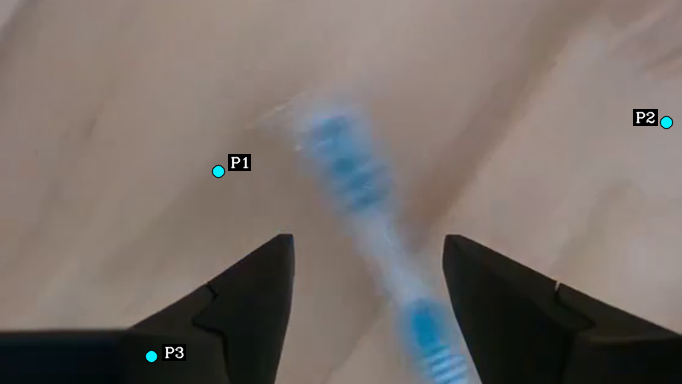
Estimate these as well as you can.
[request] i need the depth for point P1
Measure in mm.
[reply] 124 mm
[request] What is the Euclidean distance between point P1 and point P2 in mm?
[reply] 167 mm
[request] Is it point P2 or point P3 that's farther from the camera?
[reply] point P2
